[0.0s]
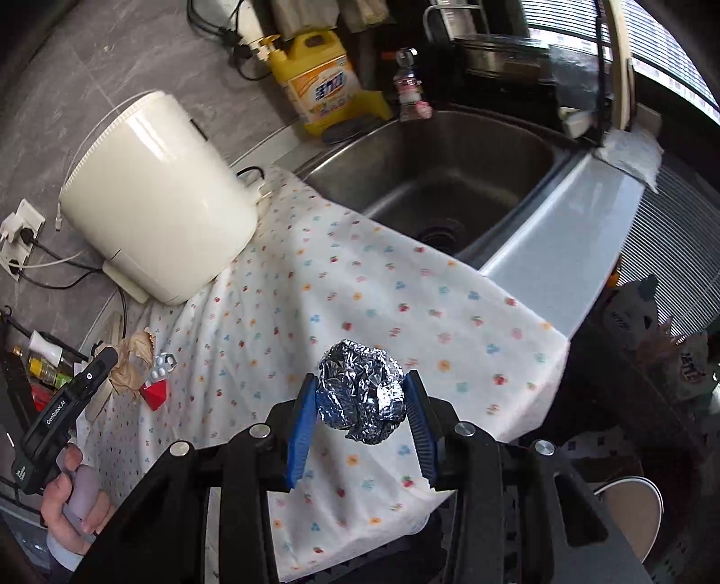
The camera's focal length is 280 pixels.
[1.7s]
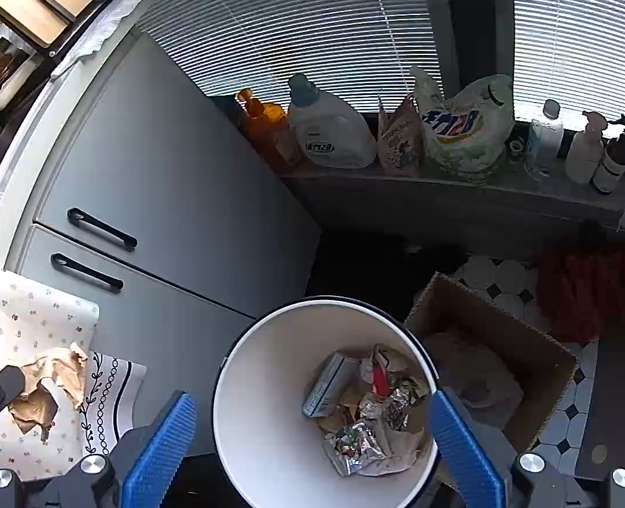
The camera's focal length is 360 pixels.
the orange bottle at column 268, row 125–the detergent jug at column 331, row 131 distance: 5.4 in
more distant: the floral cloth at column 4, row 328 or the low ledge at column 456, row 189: the low ledge
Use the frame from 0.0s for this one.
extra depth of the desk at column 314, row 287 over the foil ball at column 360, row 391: 5.1 in
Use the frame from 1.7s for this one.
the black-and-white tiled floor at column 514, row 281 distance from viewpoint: 35.8 in
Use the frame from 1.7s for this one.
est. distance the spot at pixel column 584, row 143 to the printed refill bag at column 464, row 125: 9.6 in
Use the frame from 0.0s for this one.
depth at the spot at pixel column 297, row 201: 13.1 in
